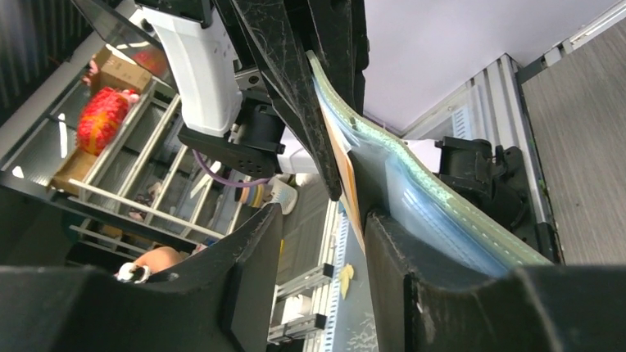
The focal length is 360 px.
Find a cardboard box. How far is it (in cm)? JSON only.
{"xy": [78, 164], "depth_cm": 333.9}
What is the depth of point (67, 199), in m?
3.39
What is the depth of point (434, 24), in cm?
61.2
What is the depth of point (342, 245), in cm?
84.6
